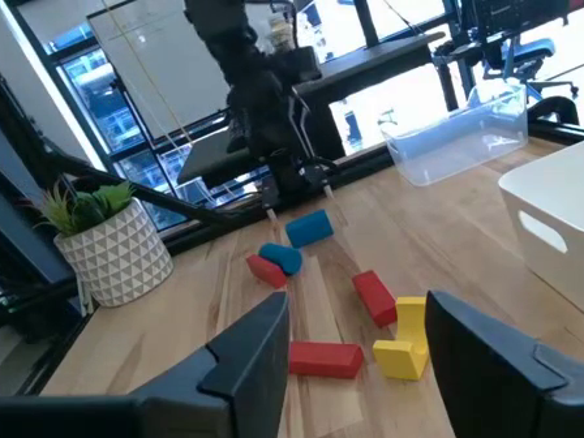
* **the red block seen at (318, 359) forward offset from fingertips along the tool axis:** 19.4 centimeters
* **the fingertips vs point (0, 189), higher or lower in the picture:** Lower
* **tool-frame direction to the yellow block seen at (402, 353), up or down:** Down
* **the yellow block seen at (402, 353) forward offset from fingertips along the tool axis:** 15.7 centimeters
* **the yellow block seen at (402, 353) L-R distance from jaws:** 4.6 centimeters right
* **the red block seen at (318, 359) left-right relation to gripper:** Left
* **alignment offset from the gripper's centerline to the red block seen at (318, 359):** 1.4 centimeters left, 16.1 centimeters down
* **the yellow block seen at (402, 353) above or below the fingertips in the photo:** Below
